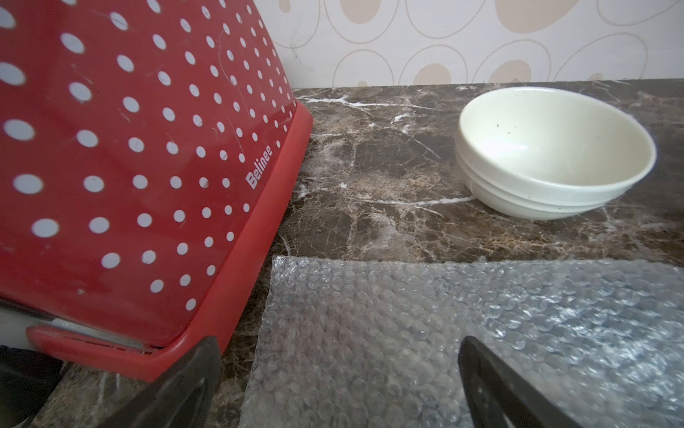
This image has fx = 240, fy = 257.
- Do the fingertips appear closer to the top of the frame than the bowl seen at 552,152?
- no
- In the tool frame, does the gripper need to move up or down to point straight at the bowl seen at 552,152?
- up
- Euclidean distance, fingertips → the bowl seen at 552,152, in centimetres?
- 24 centimetres
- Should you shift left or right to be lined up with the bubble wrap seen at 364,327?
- right
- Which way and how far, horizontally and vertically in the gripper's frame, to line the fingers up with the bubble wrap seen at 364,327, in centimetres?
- 2 centimetres right, 5 centimetres down
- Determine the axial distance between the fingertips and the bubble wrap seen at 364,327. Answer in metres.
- 0.05 metres
